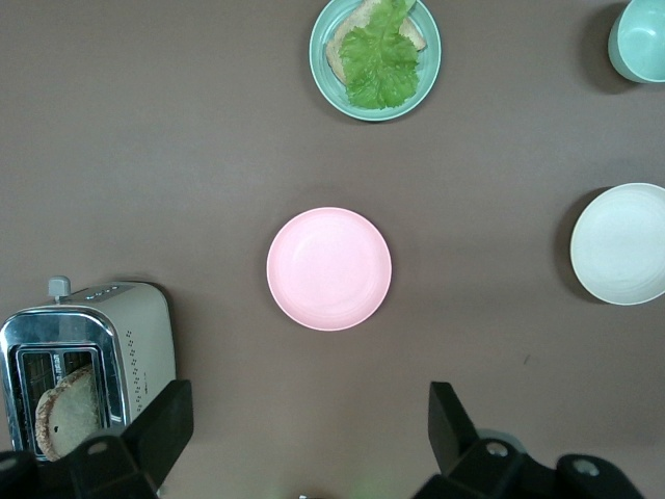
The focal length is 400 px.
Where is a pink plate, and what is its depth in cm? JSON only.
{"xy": [328, 257], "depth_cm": 66.2}
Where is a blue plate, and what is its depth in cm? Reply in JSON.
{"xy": [432, 54], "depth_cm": 61.1}
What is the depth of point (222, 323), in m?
0.680
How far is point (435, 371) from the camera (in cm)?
69.4
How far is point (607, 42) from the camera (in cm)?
62.7
